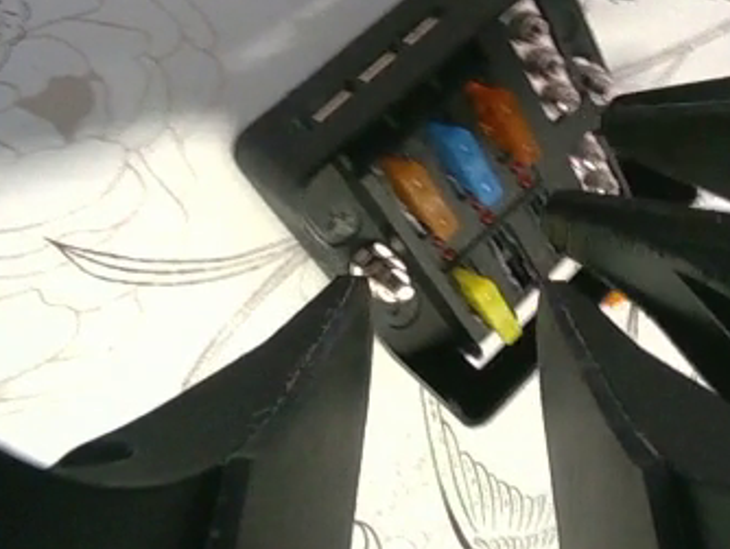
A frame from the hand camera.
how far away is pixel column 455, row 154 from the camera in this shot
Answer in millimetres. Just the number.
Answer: 173
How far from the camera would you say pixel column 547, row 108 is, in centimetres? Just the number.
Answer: 18.9
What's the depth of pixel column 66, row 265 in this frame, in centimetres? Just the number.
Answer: 17.8
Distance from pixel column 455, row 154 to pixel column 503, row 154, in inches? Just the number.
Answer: 0.6
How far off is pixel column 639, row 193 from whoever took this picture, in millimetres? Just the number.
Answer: 214
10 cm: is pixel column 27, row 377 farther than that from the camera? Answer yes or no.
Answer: Yes.
